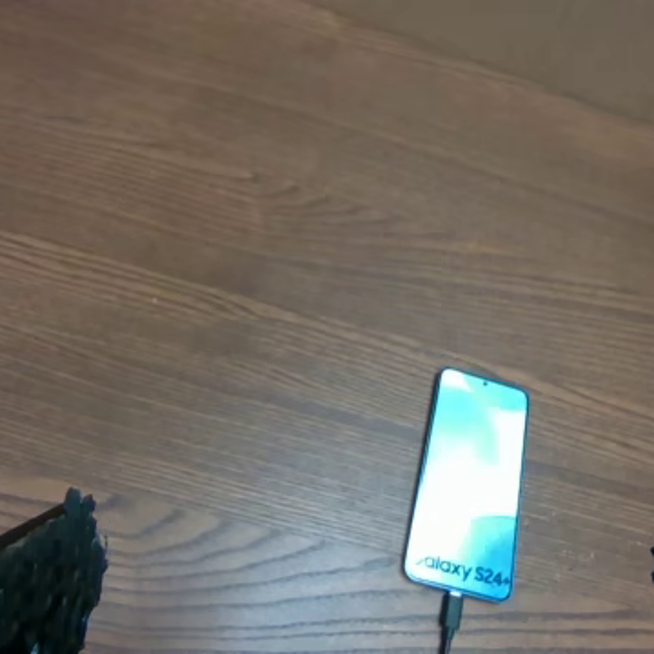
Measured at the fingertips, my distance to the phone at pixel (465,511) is 0.33 m.
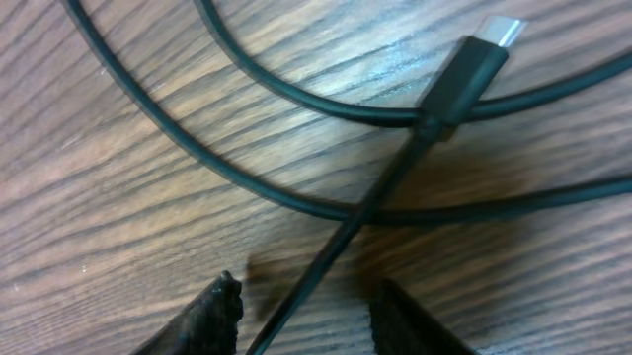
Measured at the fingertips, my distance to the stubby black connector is 0.07 m.
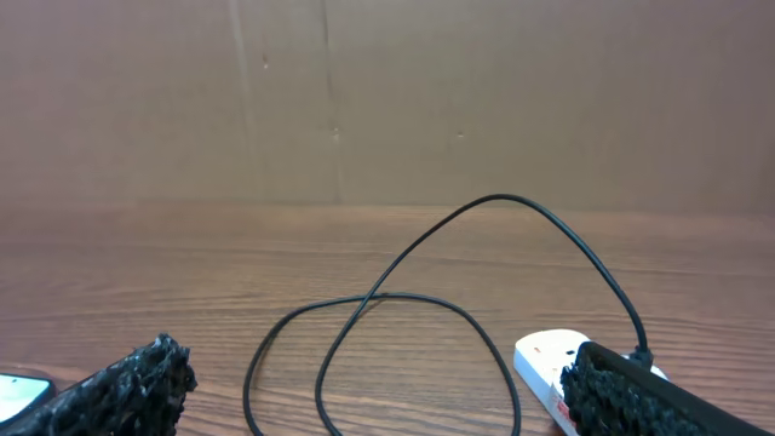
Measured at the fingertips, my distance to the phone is 0.37 m.
